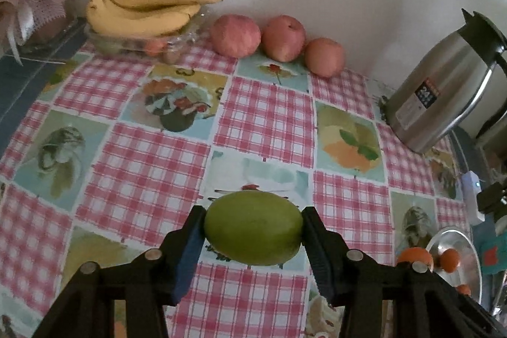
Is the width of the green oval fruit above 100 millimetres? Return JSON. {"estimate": false}
